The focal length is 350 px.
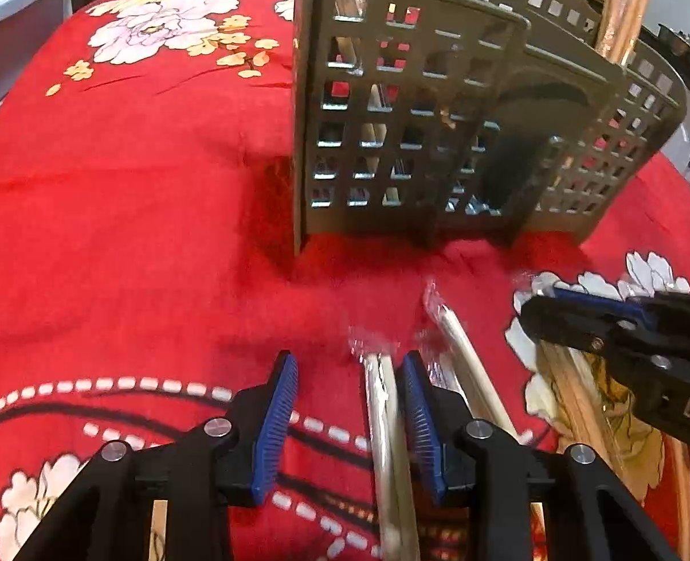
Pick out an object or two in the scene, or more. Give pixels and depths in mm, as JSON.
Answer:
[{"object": "grey slotted utensil caddy", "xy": [406, 119], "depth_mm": 104}]

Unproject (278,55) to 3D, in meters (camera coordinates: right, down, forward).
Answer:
(-0.053, -0.178, 0.236)

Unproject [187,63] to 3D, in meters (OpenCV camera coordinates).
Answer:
(-0.126, -0.173, 0.224)

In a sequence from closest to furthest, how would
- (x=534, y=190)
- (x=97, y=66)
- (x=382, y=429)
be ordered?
(x=382, y=429), (x=534, y=190), (x=97, y=66)

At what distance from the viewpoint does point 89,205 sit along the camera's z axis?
0.138 meters

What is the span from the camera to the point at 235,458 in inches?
2.71

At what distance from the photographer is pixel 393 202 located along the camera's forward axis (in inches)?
5.51

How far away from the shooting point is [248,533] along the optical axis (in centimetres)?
8.5

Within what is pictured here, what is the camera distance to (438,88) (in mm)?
94

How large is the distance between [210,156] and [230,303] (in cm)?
8.6

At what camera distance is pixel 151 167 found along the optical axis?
155 mm

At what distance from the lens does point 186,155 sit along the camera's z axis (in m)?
0.163

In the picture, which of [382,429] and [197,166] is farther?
[197,166]

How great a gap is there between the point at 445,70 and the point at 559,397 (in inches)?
5.05

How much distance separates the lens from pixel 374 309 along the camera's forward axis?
0.133 meters

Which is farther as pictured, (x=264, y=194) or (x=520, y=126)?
(x=264, y=194)

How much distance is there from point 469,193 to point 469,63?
0.205 feet

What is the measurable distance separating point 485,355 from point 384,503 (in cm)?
6.7
